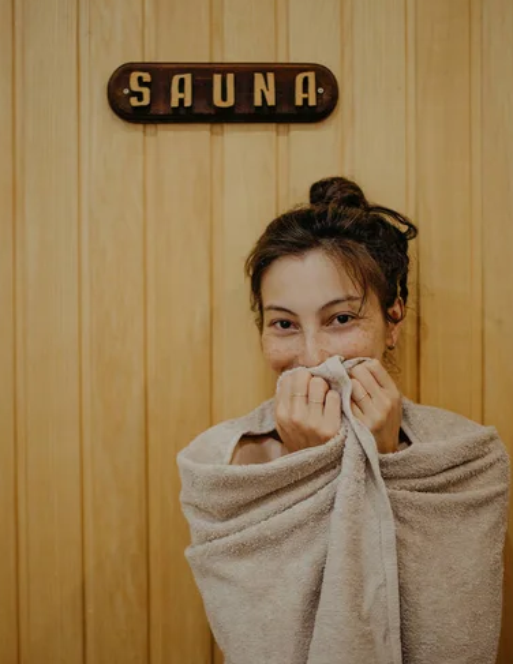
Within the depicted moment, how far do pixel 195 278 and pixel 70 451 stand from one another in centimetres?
37

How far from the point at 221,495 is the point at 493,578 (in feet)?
1.25

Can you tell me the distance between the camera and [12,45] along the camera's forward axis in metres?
0.93

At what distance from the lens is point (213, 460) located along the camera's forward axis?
0.76 meters

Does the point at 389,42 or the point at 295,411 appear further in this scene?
the point at 389,42

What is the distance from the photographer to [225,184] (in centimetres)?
93

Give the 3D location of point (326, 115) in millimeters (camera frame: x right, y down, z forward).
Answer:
(120, -371, 918)

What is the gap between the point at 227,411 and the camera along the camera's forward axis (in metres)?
0.93

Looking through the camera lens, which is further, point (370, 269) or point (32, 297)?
point (32, 297)

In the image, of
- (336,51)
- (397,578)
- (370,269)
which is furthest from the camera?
(336,51)

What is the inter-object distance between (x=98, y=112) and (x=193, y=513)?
26.9 inches

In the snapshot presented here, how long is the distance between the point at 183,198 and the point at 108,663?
809mm

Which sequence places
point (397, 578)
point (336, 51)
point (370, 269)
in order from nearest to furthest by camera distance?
point (397, 578) < point (370, 269) < point (336, 51)

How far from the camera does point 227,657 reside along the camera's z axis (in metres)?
0.70

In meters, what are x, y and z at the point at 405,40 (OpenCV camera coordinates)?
(0.26, -0.50, 0.92)

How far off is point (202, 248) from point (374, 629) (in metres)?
0.62

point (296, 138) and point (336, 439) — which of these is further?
point (296, 138)

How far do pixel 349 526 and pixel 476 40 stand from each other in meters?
0.83

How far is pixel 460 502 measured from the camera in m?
0.72

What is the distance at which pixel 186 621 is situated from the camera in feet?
3.02

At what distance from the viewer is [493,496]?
74 cm

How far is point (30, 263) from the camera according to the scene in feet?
3.07

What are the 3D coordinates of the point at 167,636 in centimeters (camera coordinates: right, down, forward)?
(-15, 52, 92)
